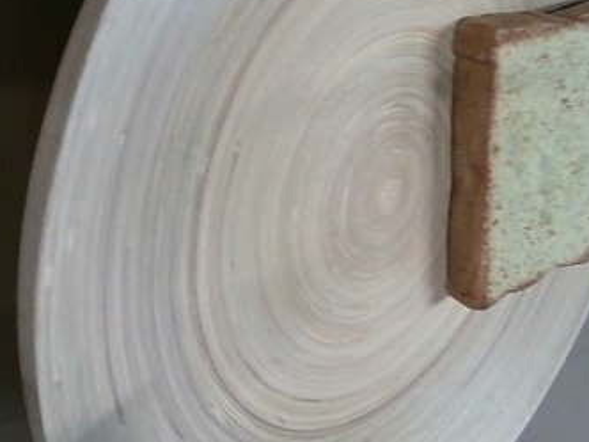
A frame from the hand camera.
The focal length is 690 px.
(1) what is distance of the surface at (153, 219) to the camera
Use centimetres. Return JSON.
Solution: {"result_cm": 16.7}
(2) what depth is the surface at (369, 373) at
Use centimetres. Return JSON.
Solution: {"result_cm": 28.1}
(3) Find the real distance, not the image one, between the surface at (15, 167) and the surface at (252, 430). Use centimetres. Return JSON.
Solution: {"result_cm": 11.8}
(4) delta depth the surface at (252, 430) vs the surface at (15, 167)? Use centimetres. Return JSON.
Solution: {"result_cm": 6.3}
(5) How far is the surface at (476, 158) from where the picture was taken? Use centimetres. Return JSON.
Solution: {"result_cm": 26.6}
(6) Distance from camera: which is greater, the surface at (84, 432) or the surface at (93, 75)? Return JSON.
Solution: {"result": "surface at (84, 432)"}
